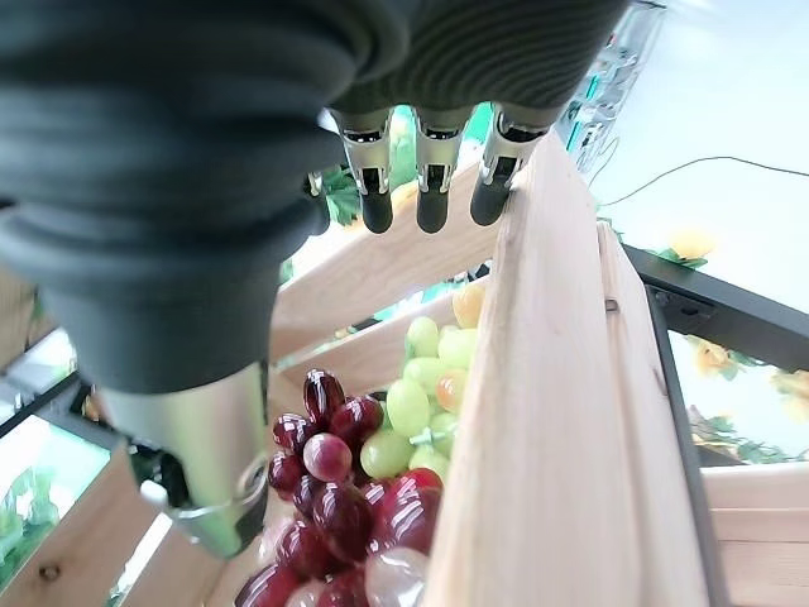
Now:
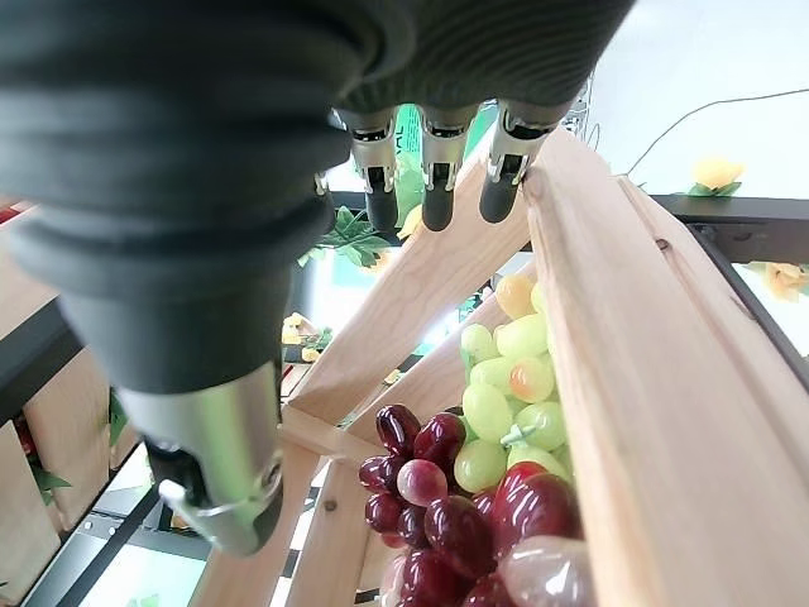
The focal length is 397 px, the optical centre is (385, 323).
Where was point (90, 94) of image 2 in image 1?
on the gripper
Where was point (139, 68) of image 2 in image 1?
on the gripper
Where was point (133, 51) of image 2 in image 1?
on the gripper
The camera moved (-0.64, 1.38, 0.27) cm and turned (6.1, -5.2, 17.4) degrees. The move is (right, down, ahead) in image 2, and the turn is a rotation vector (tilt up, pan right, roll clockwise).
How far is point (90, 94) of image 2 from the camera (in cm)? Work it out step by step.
Same point in image 1: it moves with the camera, so can't triangulate
Depth by eye ≈ 4.2 cm
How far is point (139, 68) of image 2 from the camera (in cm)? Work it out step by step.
Same point in image 1: it moves with the camera, so can't triangulate
Depth by eye ≈ 4.1 cm
